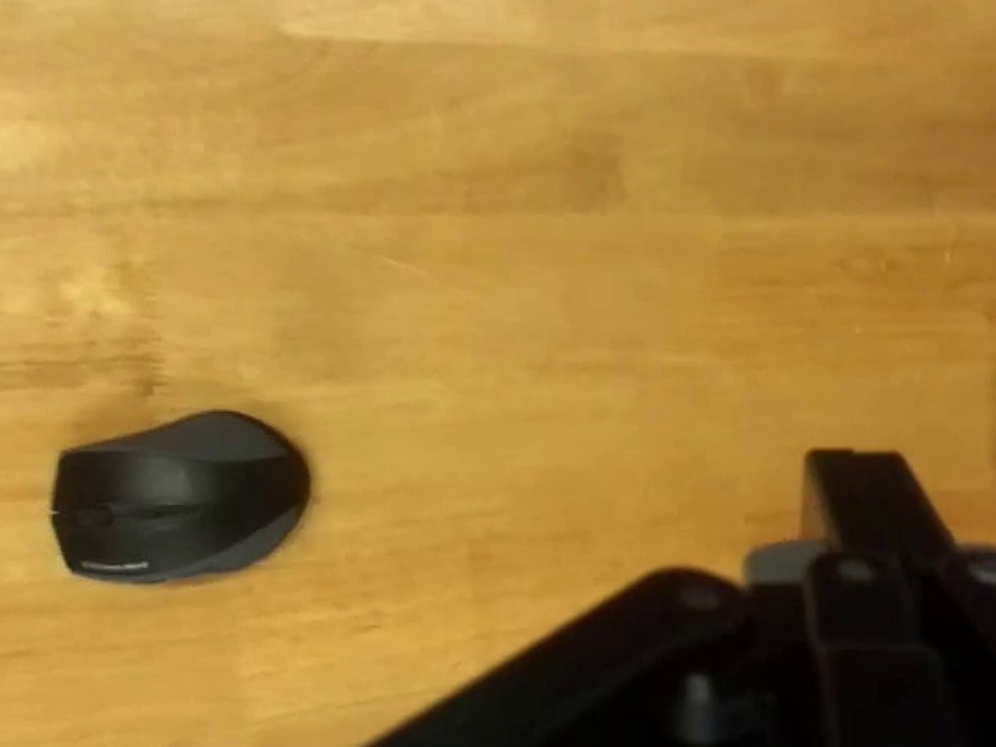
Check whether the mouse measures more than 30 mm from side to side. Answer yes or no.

yes

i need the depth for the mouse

454 mm

